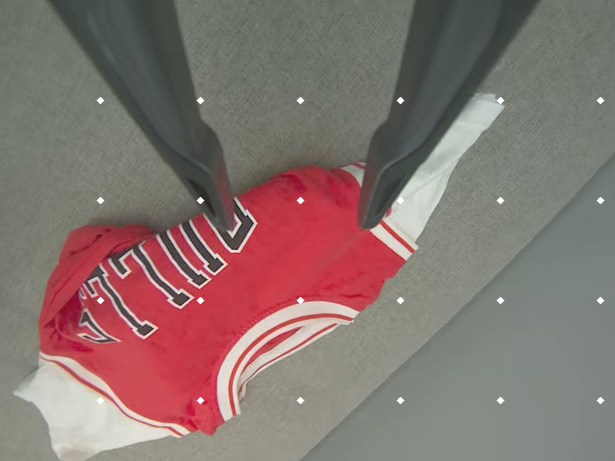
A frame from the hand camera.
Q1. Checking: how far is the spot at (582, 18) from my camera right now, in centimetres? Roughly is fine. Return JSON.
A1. {"estimate_cm": 22}

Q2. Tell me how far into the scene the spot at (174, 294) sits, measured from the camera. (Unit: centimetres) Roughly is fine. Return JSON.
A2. {"estimate_cm": 20}

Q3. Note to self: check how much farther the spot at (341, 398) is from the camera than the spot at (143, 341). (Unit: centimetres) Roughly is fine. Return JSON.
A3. {"estimate_cm": 13}

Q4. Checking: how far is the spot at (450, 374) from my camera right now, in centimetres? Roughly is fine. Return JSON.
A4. {"estimate_cm": 48}

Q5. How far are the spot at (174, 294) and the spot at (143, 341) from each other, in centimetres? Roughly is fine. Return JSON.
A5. {"estimate_cm": 4}

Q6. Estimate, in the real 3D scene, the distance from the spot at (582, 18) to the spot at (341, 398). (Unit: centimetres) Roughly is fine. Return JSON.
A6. {"estimate_cm": 40}

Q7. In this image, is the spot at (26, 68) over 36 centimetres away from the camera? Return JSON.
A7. {"estimate": false}

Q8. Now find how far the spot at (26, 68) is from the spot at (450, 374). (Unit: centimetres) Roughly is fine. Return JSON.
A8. {"estimate_cm": 60}

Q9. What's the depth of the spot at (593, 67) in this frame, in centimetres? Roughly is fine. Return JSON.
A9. {"estimate_cm": 23}

